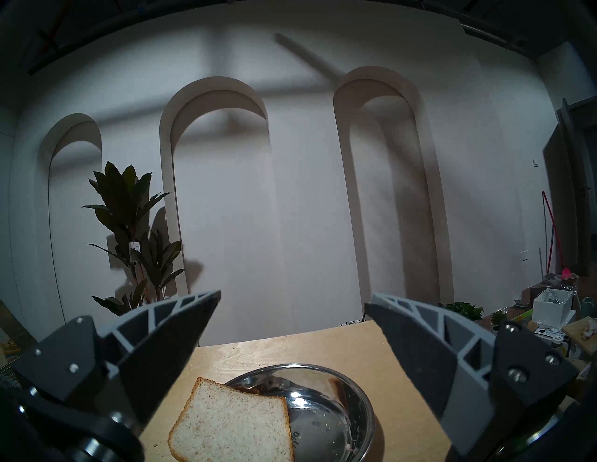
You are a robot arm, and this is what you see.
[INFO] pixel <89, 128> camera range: 5.3ft.
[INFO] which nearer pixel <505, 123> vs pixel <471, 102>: Pixel <471, 102>.
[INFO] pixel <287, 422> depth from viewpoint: 0.8ft.
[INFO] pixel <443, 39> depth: 5.7ft.
